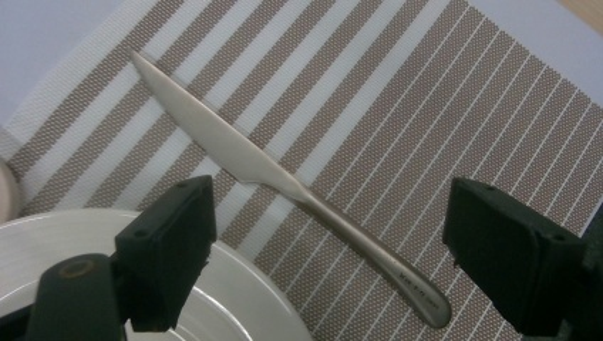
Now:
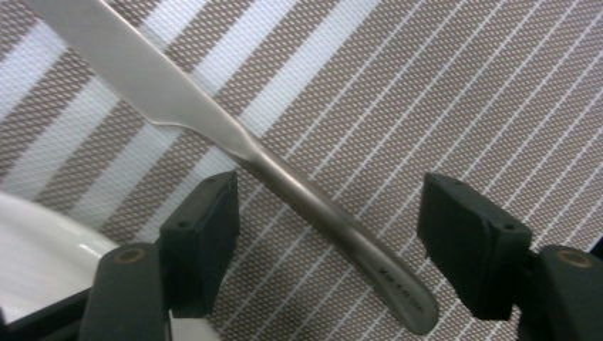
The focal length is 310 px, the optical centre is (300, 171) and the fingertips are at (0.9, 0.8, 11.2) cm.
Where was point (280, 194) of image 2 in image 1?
[324, 224]
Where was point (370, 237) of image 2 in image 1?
[390, 252]
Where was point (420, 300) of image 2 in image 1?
[433, 298]
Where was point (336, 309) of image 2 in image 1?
[371, 309]
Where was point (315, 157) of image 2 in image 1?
[346, 197]
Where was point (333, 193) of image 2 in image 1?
[361, 222]
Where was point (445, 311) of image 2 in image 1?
[457, 311]
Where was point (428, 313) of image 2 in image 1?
[442, 309]
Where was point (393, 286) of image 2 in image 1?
[411, 287]
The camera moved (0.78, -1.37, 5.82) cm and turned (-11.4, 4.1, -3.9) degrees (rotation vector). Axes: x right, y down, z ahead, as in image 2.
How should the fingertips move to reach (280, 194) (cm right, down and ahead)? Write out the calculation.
In image 1: (324, 224)
Lens distortion: small
With the camera's turn undone = (324, 224) rotated by (11.4, -4.1, 3.9) degrees = (300, 163)
Parallax in y = 163 - 194 = -31 px
Pixels from centre = 163 - 171 = -8 px
Depth = (focal length * move down - pixels from centre * move ahead) / parallax = (310 * (-1.37) - (-8) * 5.82) / (-31) = (-424.7 - (-46.56)) / (-31) = -378.14 / (-31) = 12.2 cm
Right of the camera = (x - centre x) * depth / focal length = (280 - 300) * 12.2 / 310 = -0.8 cm
Down from the camera = (y - centre y) * depth / focal length = (194 - 171) * 12.2 / 310 = 0.9 cm
From the fingertips = (right, down, depth) - fingertips = (-0.8, 0.9, 12.2) - (0.9, 0.8, 11.2) = (-1.7, 0.1, 1.0) cm
Between the fingers? maybe
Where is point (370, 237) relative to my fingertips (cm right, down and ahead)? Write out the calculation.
In image 1: (390, 252)
Lens distortion: small
With the camera's turn undone = (390, 252) rotated by (11.4, -4.1, 3.9) degrees = (361, 193)
Parallax in y = 193 - 237 = -44 px
Pixels from centre = 193 - 171 = 22 px
Depth = (focal length * move down - pixels from centre * move ahead) / parallax = (310 * (-1.37) - 22 * 5.82) / (-44) = (-424.7 - 128.04) / (-44) = -552.74 / (-44) = 12.6 cm
Right of the camera = (x - centre x) * depth / focal length = (370 - 300) * 12.6 / 310 = 2.8 cm
Down from the camera = (y - centre y) * depth / focal length = (237 - 171) * 12.6 / 310 = 2.7 cm
From the fingertips = (right, down, depth) - fingertips = (2.8, 2.7, 12.6) - (0.9, 0.8, 11.2) = (1.9, 1.9, 1.4) cm
Between the fingers? no
